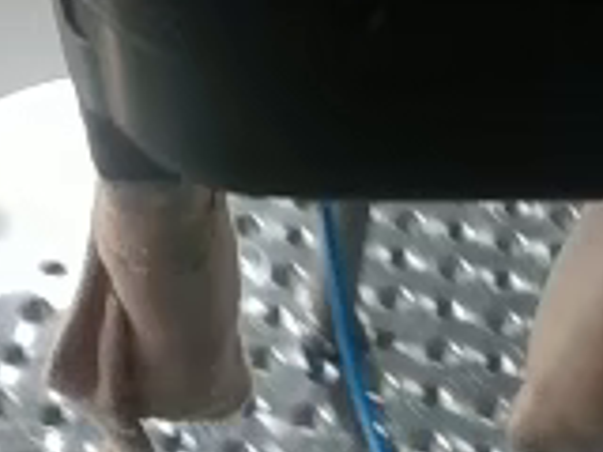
Of the spot at column 265, row 254 and the spot at column 1, row 32, the more remote from the camera is the spot at column 1, row 32.
The spot at column 205, row 427 has a depth from the camera of 0.261 m.
The z-distance from the camera to the spot at column 363, row 389 is 0.269 m.
The camera is separated from the spot at column 16, row 288 by 0.284 m.
The distance from the camera to the spot at column 310, row 438 comes out to 0.262 m.
The distance from the camera to the spot at column 246, row 258 comes out to 0.298 m.
